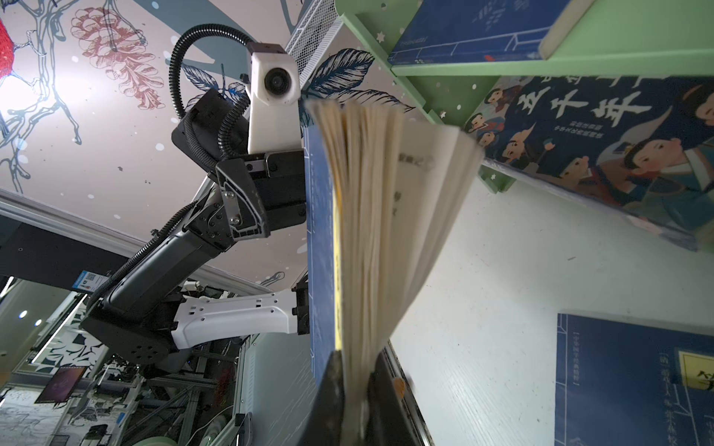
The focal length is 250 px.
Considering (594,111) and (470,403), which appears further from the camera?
(470,403)

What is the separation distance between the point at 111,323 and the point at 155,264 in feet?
0.34

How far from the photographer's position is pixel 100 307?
0.34m

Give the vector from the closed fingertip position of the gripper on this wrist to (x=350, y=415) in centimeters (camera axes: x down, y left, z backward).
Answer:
(0.2, 0.1, 2.3)

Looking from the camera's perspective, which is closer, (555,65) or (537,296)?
(555,65)

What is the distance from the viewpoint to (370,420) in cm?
7.1

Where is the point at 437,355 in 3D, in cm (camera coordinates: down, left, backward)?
(19.3, -12.4, -38.1)

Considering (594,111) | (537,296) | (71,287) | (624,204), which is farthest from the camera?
(71,287)

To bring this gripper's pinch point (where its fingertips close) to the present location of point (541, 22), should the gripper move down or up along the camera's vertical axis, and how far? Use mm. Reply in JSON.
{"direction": "up", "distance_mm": 143}

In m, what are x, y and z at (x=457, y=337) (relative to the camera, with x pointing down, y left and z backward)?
(0.163, -0.150, -0.370)

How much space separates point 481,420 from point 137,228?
0.81m

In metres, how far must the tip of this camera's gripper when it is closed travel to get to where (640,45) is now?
0.16

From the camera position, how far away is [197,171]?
61.6 centimetres

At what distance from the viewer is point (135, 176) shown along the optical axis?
22.95 inches

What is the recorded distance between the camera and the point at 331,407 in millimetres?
67

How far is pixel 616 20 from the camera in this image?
4.25 inches

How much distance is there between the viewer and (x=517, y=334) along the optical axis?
319 mm

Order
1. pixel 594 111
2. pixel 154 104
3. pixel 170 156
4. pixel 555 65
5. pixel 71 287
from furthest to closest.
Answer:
pixel 71 287, pixel 170 156, pixel 154 104, pixel 594 111, pixel 555 65

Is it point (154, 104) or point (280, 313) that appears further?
point (154, 104)

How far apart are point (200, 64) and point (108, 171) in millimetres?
310

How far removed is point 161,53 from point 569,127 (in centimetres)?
68.5

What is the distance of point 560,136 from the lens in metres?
0.23

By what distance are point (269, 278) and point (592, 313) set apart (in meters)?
0.77

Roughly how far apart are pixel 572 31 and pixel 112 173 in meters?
0.79

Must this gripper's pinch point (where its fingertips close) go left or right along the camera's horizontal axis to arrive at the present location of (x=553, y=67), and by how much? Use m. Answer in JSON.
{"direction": "right", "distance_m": 0.100}

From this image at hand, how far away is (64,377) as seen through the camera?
7.550ft

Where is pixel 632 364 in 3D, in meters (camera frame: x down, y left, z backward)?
(0.127, -0.257, -0.233)
